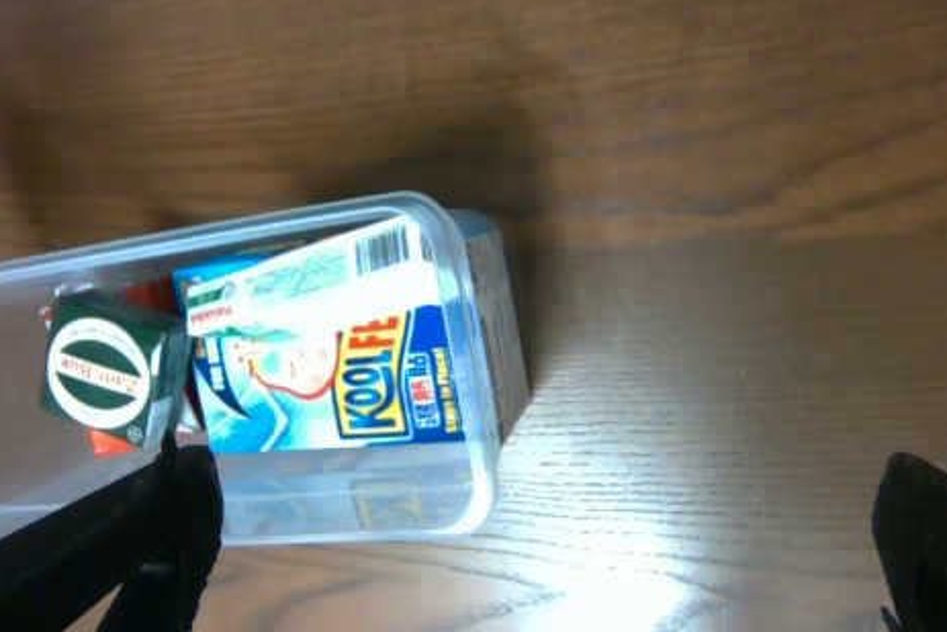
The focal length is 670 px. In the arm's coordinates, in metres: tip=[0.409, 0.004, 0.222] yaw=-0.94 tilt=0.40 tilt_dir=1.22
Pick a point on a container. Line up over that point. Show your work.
Container: pixel (1, 465)
Going straight down, the gripper lands at: (658, 287)
Offset right in the image ≈ -0.351 m
Offset up in the image ≈ -0.106 m
Image right, in the arm's axes = (cos(yaw), sin(yaw)) = (cos(-0.94), sin(-0.94)) = (0.590, -0.808)
Image up, in the arm's axes = (-sin(yaw), cos(yaw)) = (0.808, 0.590)
Move = offset right * image right + offset up * image up = -0.351 * (0.590, -0.808) + (-0.106) * (0.808, 0.590) = (-0.293, 0.221) m
Target = tip + move = (0.409, 0.004) + (-0.293, 0.221) = (0.116, 0.225) m
Distance to move = sqrt((-0.293)^2 + 0.221^2) = 0.367 m
Lined up before the move (within 0.02 m)? 0.367 >= 0.02, so no
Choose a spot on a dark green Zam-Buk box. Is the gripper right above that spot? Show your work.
Dark green Zam-Buk box: pixel (117, 346)
Going straight down, the gripper lands at: (658, 287)
Offset right in the image ≈ -0.254 m
Offset up in the image ≈ -0.030 m
Image right, in the arm's axes = (cos(yaw), sin(yaw)) = (cos(-0.94), sin(-0.94)) = (0.590, -0.808)
Image up, in the arm's axes = (-sin(yaw), cos(yaw)) = (0.808, 0.590)
Move = offset right * image right + offset up * image up = -0.254 * (0.590, -0.808) + (-0.030) * (0.808, 0.590) = (-0.174, 0.188) m
Target = tip + move = (0.409, 0.004) + (-0.174, 0.188) = (0.235, 0.192) m
Distance to move = sqrt((-0.174)^2 + 0.188^2) = 0.256 m
Lined up (within 0.02 m)? 0.256 >= 0.02, so no
